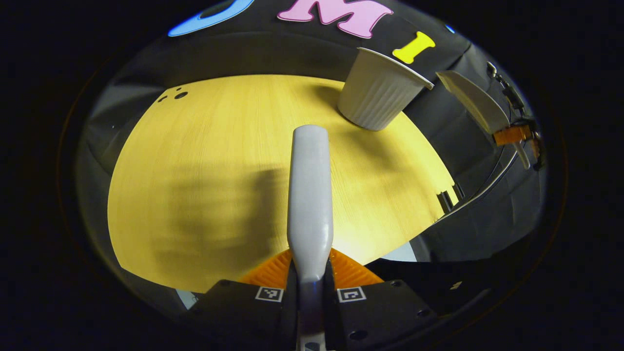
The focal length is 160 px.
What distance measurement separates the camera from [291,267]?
100mm

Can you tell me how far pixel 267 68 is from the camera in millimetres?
447

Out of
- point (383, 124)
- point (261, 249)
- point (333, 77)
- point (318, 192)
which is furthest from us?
point (333, 77)

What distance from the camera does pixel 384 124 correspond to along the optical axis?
377mm

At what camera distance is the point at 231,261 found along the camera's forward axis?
0.171 metres

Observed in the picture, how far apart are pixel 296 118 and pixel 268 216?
0.268 meters

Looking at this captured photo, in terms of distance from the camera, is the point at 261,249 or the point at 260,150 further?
the point at 260,150

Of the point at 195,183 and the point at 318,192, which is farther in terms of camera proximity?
the point at 195,183

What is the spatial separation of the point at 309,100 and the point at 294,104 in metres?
0.064

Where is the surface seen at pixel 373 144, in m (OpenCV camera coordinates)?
(0.162, -0.102, 0.375)

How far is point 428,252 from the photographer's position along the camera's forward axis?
0.834 m

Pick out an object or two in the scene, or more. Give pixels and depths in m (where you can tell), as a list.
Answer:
- dustpan (476, 105)
- bin (378, 95): 0.294 m
- broom (309, 194): 0.119 m

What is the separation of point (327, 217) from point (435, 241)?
1225 millimetres

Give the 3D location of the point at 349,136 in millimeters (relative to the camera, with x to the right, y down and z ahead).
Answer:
(96, -119, 367)

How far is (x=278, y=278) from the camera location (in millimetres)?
85

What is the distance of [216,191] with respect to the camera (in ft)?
0.720

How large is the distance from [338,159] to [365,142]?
4.51 inches

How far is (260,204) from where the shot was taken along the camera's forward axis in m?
0.229
